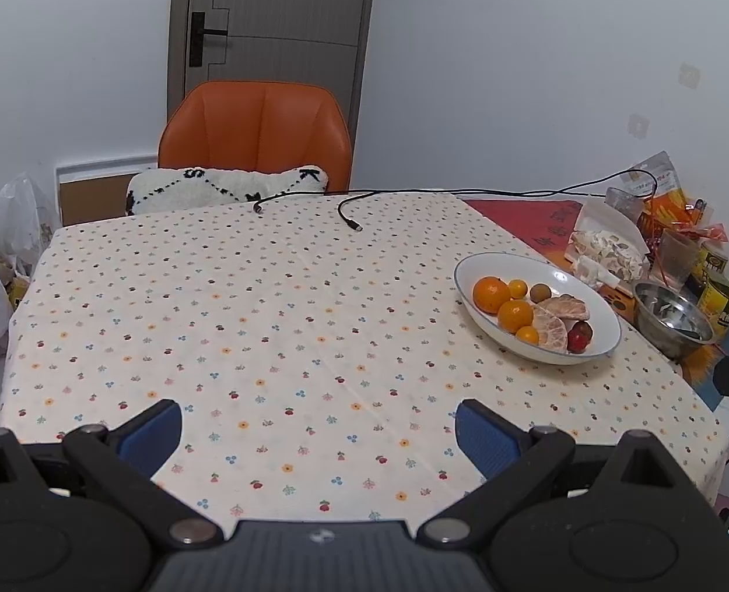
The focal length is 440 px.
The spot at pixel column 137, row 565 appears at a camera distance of 4.6 cm.
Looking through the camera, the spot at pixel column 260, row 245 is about 54.7 cm away.
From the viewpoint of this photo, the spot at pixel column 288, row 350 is 38.3 cm away.
